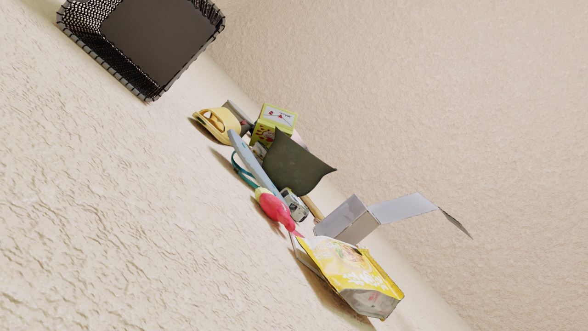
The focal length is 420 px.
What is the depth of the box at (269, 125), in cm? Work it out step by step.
Edges: (279, 107), (267, 148)
Real size parallel to the image plane ≈ 13.9 cm
Size in pixels = sqrt((279 - 267)^2 + (148 - 107)^2) = 43 px
Depth = focal length * real size / size in pixels = 420 * 13.9 / 43 = 135.8 cm
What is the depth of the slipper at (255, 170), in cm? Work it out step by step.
Edges: (231, 129), (281, 201)
Real size parallel to the image plane ≈ 21.9 cm
Size in pixels = sqrt((281 - 231)^2 + (201 - 129)^2) = 88 px
Depth = focal length * real size / size in pixels = 420 * 21.9 / 88 = 104.5 cm
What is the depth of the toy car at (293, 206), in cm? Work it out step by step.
Edges: (285, 187), (302, 221)
Real size parallel to the image plane ≈ 10.2 cm
Size in pixels = sqrt((302 - 285)^2 + (221 - 187)^2) = 38 px
Depth = focal length * real size / size in pixels = 420 * 10.2 / 38 = 112.7 cm
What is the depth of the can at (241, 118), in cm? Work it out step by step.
Edges: (227, 99), (248, 131)
Real size parallel to the image plane ≈ 13.0 cm
Size in pixels = sqrt((248 - 227)^2 + (131 - 99)^2) = 38 px
Depth = focal length * real size / size in pixels = 420 * 13.0 / 38 = 143.7 cm
